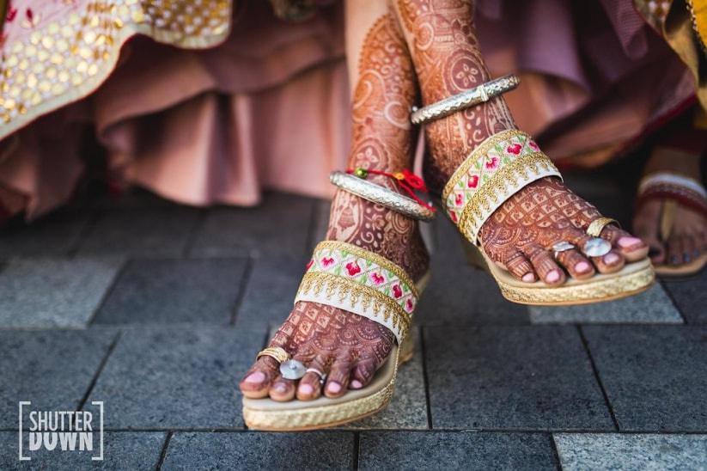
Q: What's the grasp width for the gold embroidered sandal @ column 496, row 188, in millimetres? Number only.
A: 91
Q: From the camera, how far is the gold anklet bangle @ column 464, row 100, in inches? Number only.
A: 31.0
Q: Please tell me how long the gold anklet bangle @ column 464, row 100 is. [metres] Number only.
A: 0.091
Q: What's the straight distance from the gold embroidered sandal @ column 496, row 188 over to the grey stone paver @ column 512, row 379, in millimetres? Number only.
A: 159
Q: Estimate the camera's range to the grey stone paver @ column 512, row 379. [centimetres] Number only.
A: 81.5
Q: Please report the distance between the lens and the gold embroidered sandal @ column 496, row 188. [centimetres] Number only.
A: 77.0
